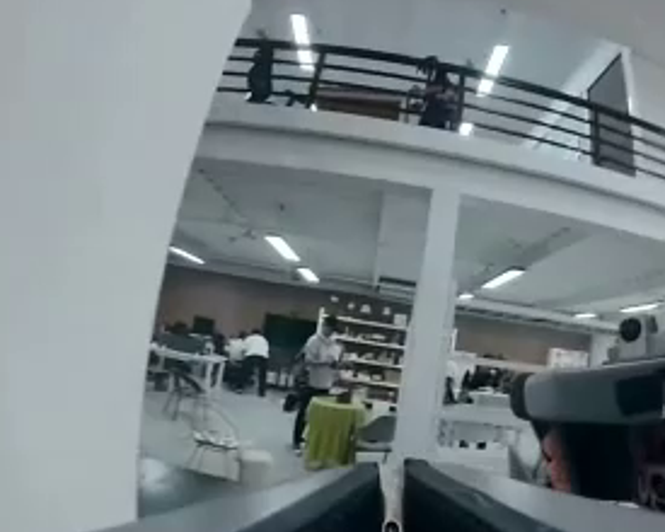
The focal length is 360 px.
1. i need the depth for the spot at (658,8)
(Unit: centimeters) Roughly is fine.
281 cm
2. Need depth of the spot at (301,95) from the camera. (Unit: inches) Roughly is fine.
120 in
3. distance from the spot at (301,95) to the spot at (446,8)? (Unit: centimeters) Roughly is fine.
271 cm
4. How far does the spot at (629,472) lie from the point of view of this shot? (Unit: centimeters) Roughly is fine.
17 cm
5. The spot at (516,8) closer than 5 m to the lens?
Yep
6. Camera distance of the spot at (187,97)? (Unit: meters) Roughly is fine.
0.77 m
